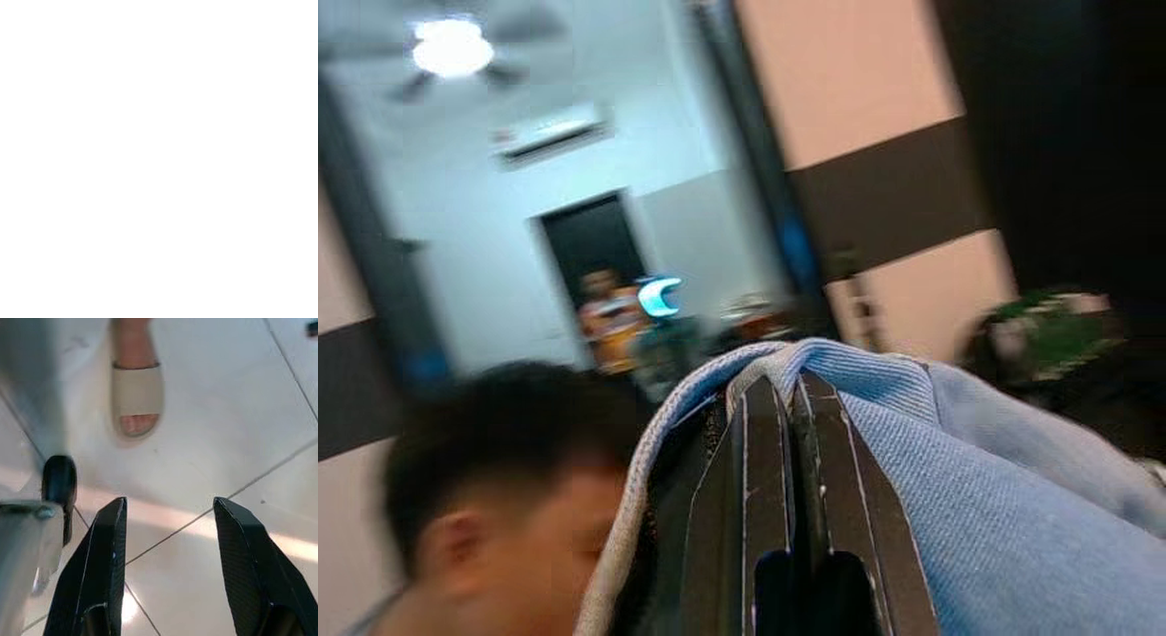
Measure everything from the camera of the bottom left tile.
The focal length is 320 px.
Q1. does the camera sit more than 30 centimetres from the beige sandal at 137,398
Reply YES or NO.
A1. YES.

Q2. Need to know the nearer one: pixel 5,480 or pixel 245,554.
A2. Pretty sure it's pixel 245,554.

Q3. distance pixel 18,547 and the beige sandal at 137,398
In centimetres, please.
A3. About 41.1 centimetres apart.

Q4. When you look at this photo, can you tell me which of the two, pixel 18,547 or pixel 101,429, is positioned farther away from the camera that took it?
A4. It would be pixel 101,429.

